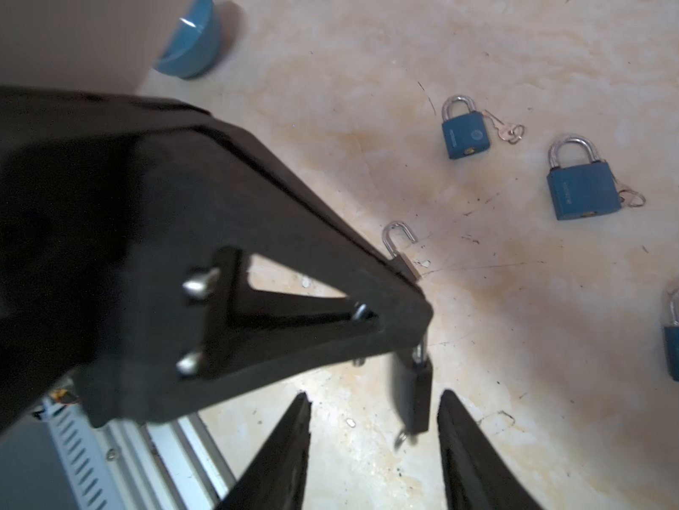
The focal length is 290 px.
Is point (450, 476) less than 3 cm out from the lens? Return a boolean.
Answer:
false
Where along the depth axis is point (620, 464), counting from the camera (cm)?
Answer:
roughly 17.7 cm
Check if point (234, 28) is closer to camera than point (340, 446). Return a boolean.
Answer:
false
